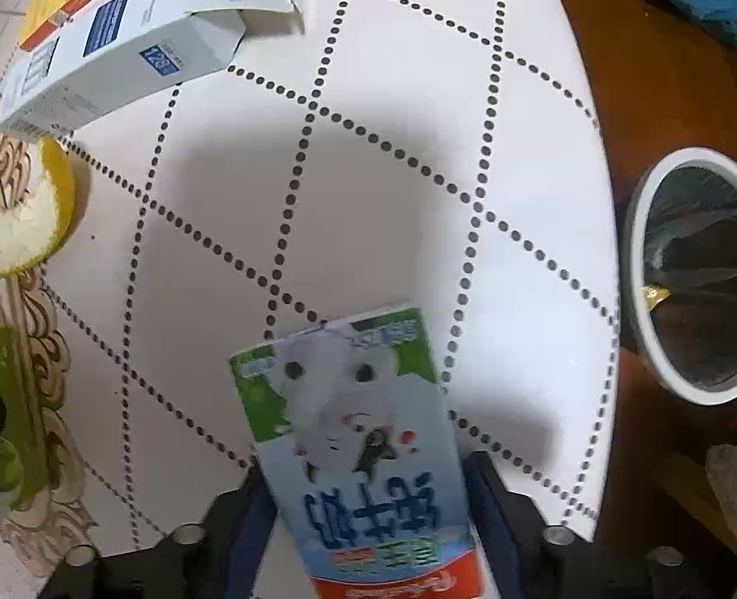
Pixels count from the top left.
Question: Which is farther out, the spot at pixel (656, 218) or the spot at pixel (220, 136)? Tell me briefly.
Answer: The spot at pixel (656, 218), I'd say.

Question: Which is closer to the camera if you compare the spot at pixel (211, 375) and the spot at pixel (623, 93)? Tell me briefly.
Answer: The spot at pixel (211, 375) sits closer.

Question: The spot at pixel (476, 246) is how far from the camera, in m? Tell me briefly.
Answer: It's about 0.120 m away.

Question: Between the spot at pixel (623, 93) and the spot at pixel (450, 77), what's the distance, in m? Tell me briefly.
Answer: Around 0.652 m.

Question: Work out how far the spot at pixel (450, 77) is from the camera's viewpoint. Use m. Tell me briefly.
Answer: 0.120 m from the camera.

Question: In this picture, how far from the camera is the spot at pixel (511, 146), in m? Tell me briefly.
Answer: It's about 0.119 m away.

